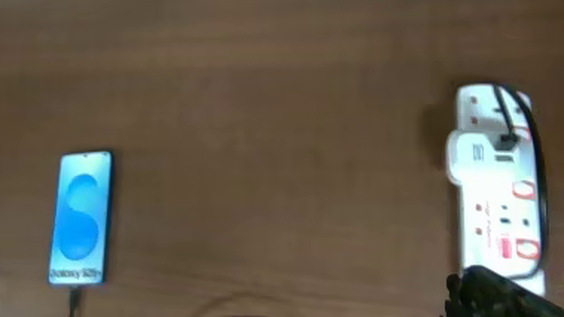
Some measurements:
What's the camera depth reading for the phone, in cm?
about 58.1 cm
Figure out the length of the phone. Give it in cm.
about 15.7 cm
